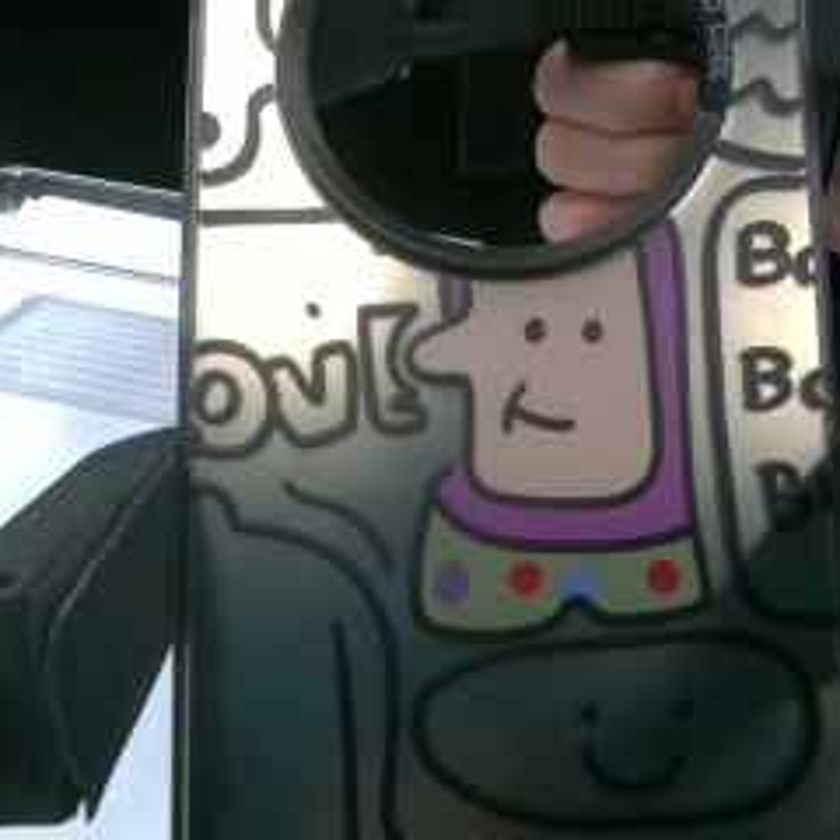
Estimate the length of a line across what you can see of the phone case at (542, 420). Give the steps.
True span ≈ 6.8 cm
Edge pixels: (190, 420), (831, 420)
Apparent span = 831 − 190 = 641 px
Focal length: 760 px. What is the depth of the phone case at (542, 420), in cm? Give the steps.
Depth = focal length × true span ÷ apparent span = 760 × 6.8 ÷ 641 = 8.1 cm
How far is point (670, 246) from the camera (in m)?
0.082
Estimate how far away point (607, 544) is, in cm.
7.9
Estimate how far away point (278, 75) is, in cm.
8.4
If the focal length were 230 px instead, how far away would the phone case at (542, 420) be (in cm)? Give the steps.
Depth = focal length × true span ÷ apparent span = 230 × 6.8 ÷ 641 = 2.4 cm
